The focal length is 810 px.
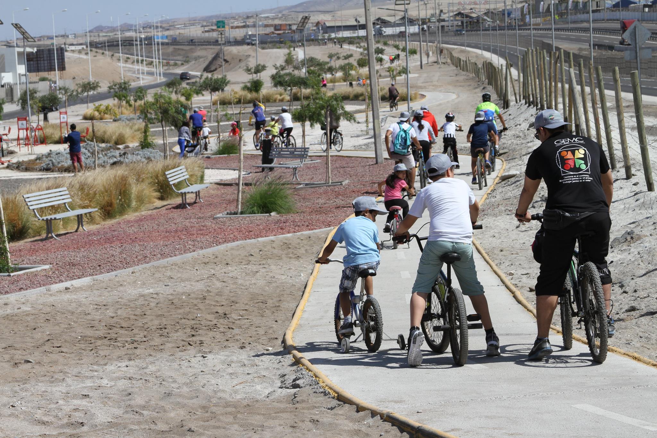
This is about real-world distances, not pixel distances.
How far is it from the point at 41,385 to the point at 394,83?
216 feet

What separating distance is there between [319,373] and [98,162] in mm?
24454

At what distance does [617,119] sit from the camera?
70.2ft

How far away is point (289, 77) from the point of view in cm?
5378

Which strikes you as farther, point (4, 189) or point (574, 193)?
point (4, 189)

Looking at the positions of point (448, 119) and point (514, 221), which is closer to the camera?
point (514, 221)

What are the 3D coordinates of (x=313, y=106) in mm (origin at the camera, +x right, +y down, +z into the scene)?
(-435, -3283, 23703)

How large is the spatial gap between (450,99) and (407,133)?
121 ft

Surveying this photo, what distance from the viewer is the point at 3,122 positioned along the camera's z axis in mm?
63156

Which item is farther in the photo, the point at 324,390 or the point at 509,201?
the point at 509,201

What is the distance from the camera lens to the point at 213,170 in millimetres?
26422

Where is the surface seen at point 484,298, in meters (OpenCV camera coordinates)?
(1.26, 0.64, 6.58)

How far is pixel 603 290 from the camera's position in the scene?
20.7 feet

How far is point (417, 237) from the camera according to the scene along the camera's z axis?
6918mm

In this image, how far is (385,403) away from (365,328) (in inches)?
70.4

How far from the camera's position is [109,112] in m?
53.8

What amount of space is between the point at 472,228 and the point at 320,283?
4.18 m

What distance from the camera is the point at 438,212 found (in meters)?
6.49

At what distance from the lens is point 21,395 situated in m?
6.62

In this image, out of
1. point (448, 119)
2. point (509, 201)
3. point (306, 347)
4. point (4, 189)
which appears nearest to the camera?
point (306, 347)

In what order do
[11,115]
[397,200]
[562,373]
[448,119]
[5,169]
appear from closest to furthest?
[562,373], [397,200], [448,119], [5,169], [11,115]

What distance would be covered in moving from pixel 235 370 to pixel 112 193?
493 inches

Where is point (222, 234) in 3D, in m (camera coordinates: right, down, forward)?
(-1.93, 0.29, 14.85)
